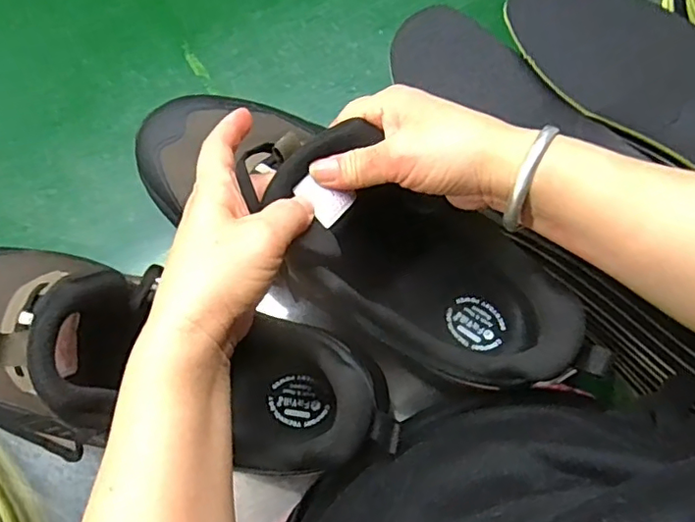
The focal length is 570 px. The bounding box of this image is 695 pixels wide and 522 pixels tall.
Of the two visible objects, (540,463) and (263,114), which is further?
(263,114)

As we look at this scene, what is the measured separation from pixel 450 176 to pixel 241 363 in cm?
20.6

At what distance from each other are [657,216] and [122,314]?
0.262 meters

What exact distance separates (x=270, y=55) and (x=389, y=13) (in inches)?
4.60

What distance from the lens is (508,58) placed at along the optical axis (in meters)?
0.435

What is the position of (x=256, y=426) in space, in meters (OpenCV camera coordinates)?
(-0.062, 0.114, 0.394)

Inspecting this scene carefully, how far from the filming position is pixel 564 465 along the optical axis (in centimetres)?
25.8

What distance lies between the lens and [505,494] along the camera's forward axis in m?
0.244

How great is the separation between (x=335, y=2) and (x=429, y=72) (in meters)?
0.150

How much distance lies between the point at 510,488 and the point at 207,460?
0.433 ft

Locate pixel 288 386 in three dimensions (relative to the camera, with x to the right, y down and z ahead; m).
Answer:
(-0.041, 0.087, 0.400)

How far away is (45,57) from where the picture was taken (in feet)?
1.709

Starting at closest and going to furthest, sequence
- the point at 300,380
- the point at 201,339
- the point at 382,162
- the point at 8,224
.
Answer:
1. the point at 201,339
2. the point at 382,162
3. the point at 300,380
4. the point at 8,224

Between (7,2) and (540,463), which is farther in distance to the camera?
(7,2)

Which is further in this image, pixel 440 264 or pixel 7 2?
pixel 7 2

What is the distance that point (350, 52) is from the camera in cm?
52.4

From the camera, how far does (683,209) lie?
0.248m

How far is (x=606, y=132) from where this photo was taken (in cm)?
39.8

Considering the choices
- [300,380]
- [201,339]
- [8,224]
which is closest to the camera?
[201,339]

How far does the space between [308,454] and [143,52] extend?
1.302 ft

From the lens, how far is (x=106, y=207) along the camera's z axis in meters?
0.492

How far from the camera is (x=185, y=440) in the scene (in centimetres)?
24.2

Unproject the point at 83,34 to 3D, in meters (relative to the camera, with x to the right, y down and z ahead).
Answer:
(-0.242, -0.207, 0.525)
